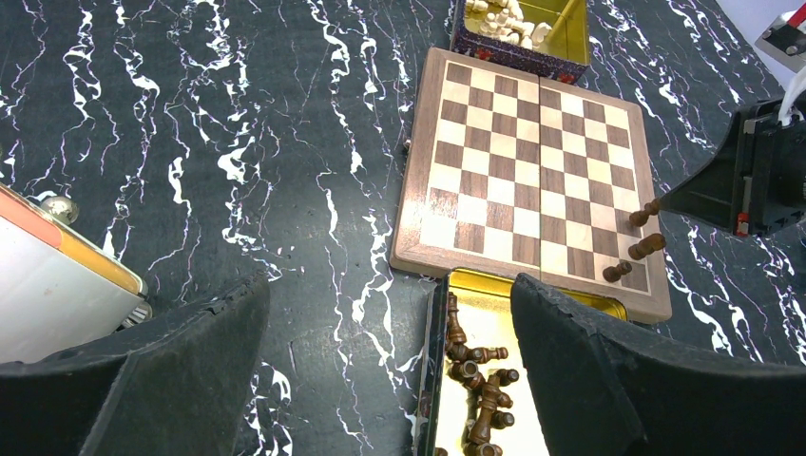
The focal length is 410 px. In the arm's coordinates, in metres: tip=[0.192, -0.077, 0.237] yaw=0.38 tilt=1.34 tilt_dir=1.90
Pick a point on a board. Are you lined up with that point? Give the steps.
Board: at (527, 180)
Where the gripper would land if lowered straight down: (339, 367)
Gap right in the image ≈ 0.187 m
Gap up in the image ≈ 0.193 m
Image right, in the arm's axes = (cos(yaw), sin(yaw)) = (cos(0.38), sin(0.38)) = (0.929, 0.371)
Image up, in the arm's axes = (-sin(yaw), cos(yaw)) = (-0.371, 0.929)
Move = gap right × image right + gap up × image up = 0.187 × (0.929, 0.371) + 0.193 × (-0.371, 0.929) = (0.102, 0.249) m
Target = tip + move = (0.192, -0.077) + (0.102, 0.249) = (0.294, 0.172) m
Length of the move = √(0.102² + 0.249²) = 0.269 m
Lined up (within 0.02 m)? 0.269 ≥ 0.02, so no
